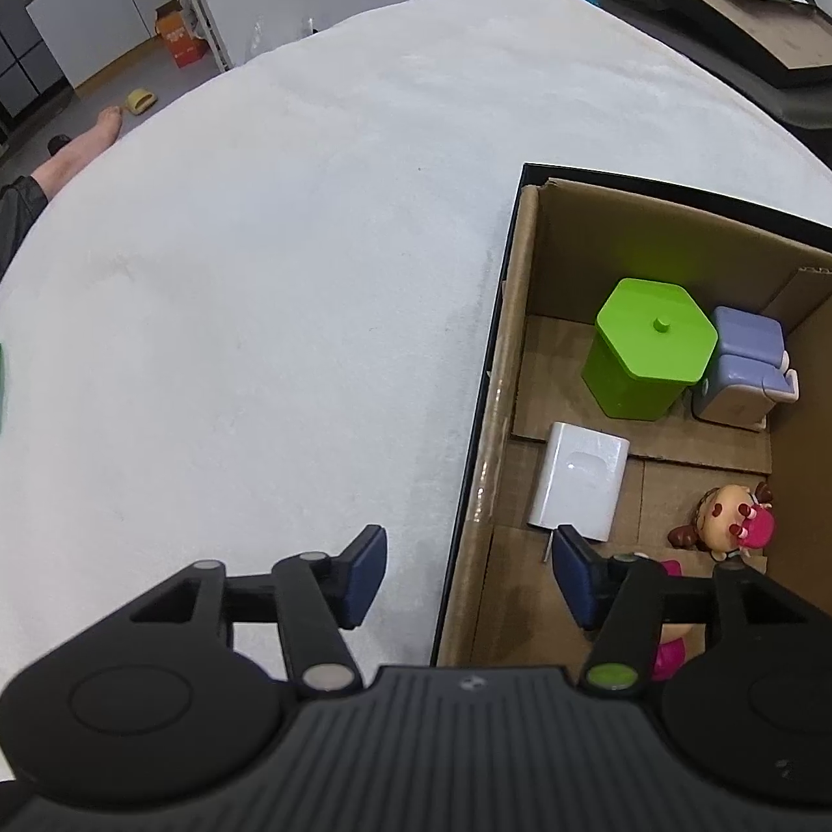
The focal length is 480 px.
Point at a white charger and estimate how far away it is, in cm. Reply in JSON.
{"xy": [582, 469], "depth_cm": 19.7}
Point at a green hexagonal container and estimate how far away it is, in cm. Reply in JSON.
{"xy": [655, 343], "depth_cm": 18.5}
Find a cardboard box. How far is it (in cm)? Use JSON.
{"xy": [579, 237], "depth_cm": 18.5}
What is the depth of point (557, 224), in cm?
18.1
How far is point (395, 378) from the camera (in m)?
0.25
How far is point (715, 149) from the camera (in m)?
0.30
